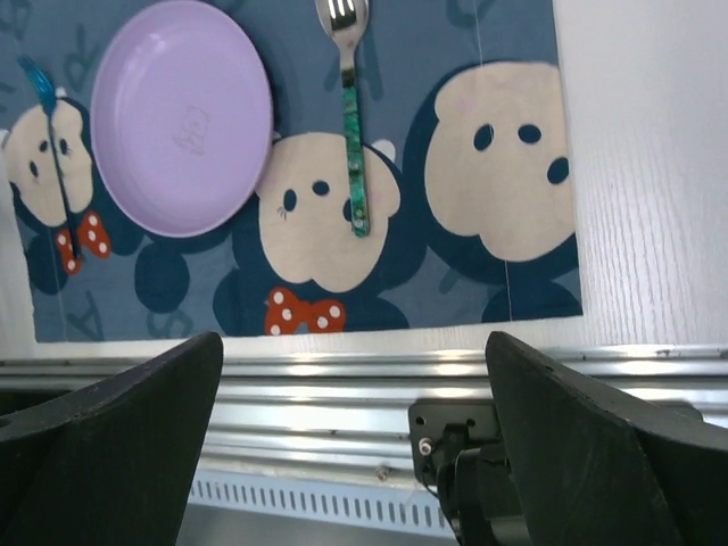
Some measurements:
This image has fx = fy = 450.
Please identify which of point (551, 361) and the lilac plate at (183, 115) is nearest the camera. point (551, 361)
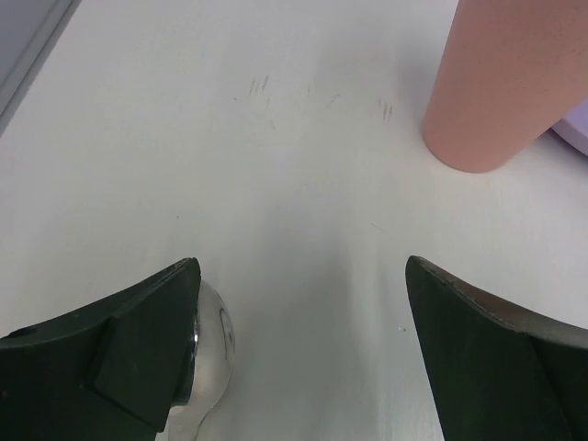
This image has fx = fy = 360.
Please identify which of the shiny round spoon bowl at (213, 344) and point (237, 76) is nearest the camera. the shiny round spoon bowl at (213, 344)
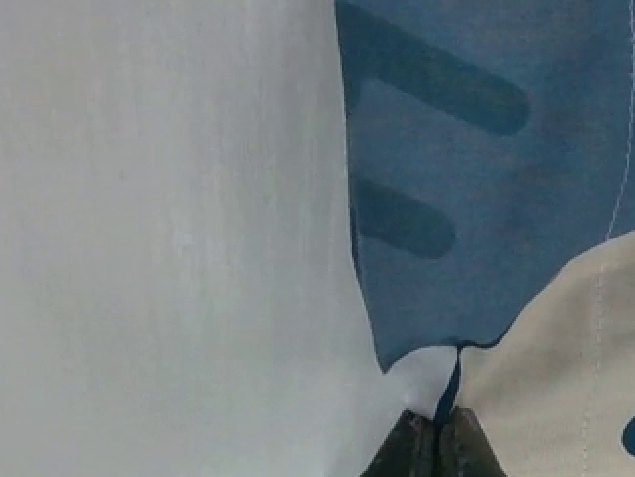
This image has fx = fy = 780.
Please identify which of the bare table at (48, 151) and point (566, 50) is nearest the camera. point (566, 50)
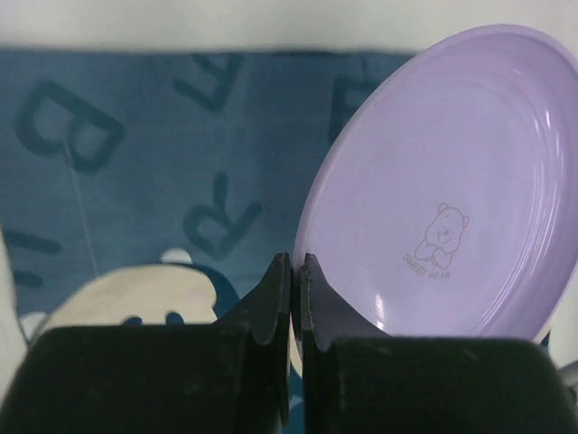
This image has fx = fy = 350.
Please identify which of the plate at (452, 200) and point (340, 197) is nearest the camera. point (340, 197)
